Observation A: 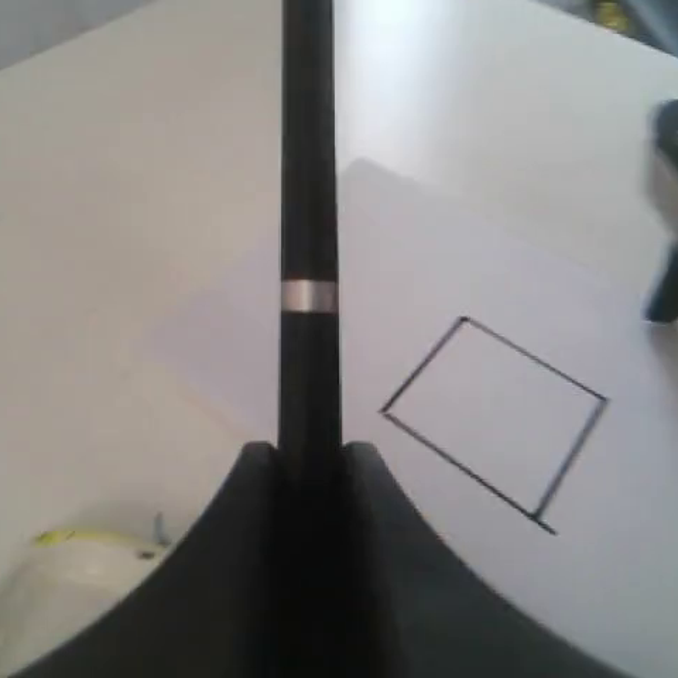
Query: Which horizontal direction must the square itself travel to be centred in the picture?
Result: left
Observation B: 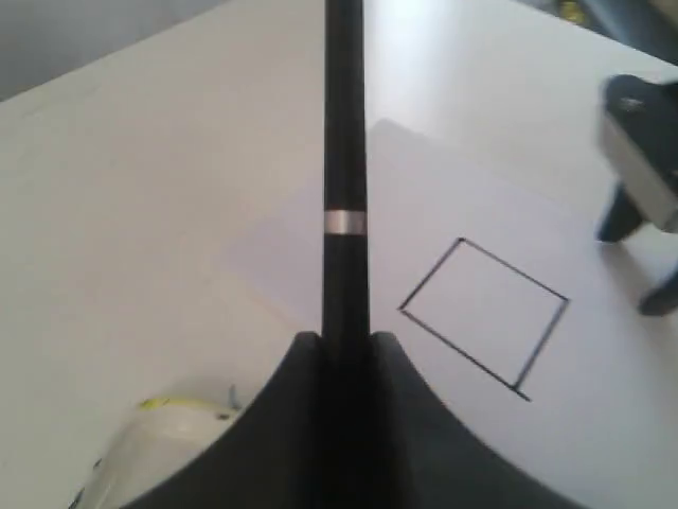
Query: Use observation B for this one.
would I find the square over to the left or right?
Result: right
